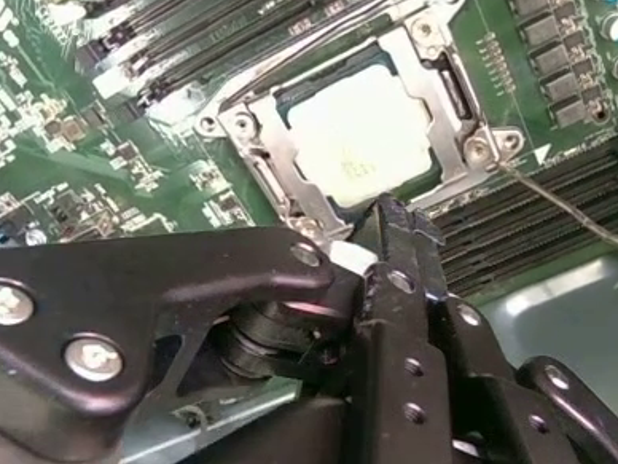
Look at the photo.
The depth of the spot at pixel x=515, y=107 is 8.7 in.
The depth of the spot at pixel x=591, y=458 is 3.9 in.
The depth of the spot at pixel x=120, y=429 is 2.8 in.
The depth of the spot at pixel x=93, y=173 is 9.6 in.
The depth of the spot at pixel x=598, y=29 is 8.1 in.
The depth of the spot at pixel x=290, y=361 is 4.3 in.
